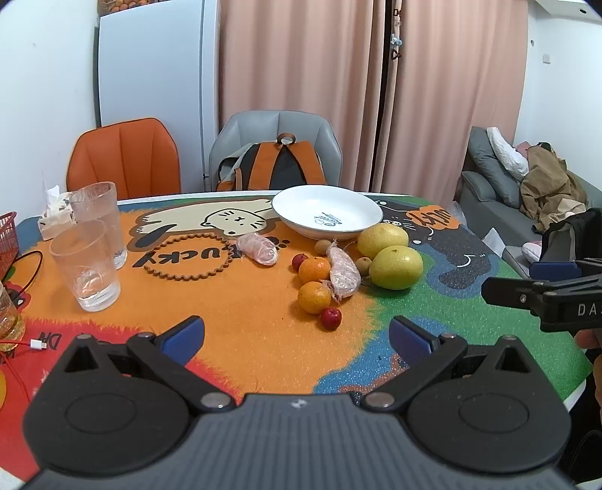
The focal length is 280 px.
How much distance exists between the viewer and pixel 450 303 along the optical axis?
1.198ft

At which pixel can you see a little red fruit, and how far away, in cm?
(331, 317), 31.5 cm

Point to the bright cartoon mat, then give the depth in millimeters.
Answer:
(233, 302), 350 millimeters

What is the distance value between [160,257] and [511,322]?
57.1 cm

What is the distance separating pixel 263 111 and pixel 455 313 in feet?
3.254

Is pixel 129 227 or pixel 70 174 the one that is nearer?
pixel 129 227

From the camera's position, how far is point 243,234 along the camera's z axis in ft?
1.488

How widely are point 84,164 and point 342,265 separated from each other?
105.9 centimetres

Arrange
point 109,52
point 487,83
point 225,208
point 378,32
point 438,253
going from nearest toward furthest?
point 438,253, point 225,208, point 109,52, point 378,32, point 487,83

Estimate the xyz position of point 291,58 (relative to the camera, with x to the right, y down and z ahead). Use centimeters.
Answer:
(-3.7, -112.3, 136.5)

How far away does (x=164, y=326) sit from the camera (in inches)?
11.95

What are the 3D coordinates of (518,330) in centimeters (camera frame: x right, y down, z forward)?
(33.4, 12.1, 31.2)

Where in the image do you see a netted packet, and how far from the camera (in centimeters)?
[342,275], 36.1 centimeters

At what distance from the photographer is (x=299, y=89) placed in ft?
4.830

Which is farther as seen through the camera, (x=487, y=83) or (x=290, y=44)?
(x=487, y=83)

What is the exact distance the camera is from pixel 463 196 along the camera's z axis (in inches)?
78.02

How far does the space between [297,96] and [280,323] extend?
5.089 feet

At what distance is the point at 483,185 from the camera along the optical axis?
1.802 meters

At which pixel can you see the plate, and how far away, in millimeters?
[326,217], 558 millimeters

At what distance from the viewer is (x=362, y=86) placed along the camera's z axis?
1482 mm

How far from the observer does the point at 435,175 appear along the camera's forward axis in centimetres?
193.7
